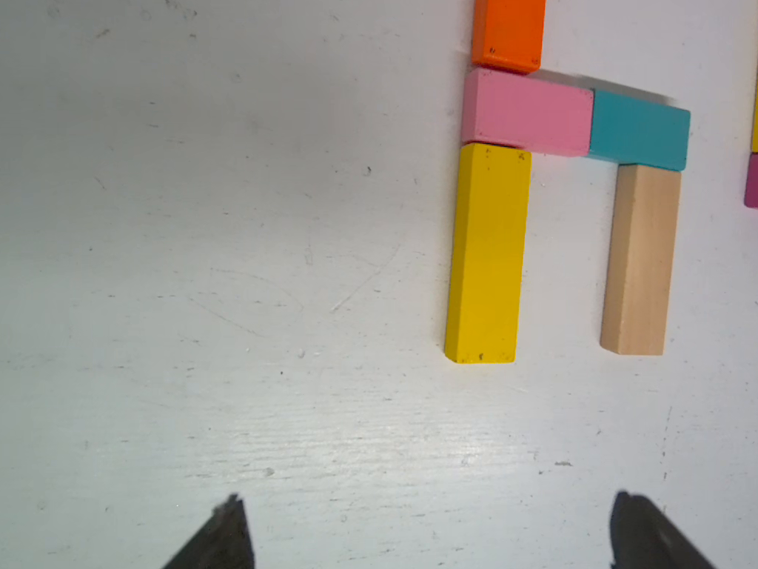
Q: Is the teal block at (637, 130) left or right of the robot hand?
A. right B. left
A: A
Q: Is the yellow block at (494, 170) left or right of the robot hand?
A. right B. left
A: A
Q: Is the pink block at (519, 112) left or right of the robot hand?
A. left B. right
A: B
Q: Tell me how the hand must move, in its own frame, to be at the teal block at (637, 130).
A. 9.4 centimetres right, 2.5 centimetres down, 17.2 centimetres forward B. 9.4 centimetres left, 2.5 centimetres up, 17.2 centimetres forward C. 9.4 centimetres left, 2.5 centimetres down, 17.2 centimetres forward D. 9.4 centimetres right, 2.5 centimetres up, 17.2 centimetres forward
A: D
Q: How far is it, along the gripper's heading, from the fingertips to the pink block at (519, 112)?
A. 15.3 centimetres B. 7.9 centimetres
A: A
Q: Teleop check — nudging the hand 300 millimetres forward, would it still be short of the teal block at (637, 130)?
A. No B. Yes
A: A
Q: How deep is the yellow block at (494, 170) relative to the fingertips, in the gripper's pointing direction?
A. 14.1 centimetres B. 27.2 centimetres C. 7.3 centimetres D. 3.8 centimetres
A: A
